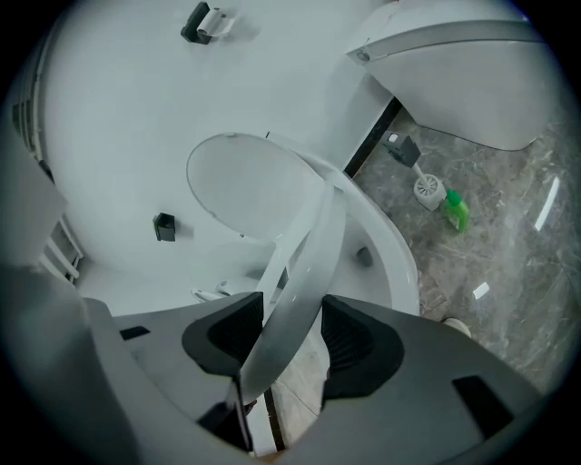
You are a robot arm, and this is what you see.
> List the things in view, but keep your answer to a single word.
Toilet
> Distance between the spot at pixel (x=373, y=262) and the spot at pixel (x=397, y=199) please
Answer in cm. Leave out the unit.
34.2
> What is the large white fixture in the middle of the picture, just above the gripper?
A toilet
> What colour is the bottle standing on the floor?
Green
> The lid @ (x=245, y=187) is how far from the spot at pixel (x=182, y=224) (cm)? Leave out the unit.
72.3
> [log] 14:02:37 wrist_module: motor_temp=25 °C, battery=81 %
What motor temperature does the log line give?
25 °C
